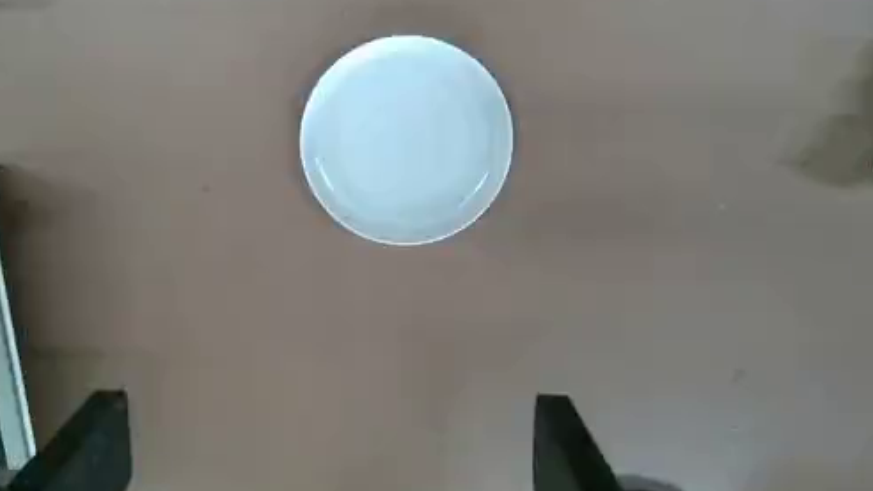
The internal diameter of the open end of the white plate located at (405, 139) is 16.5 centimetres.
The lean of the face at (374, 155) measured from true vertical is 90 degrees.
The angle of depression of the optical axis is 72 degrees.
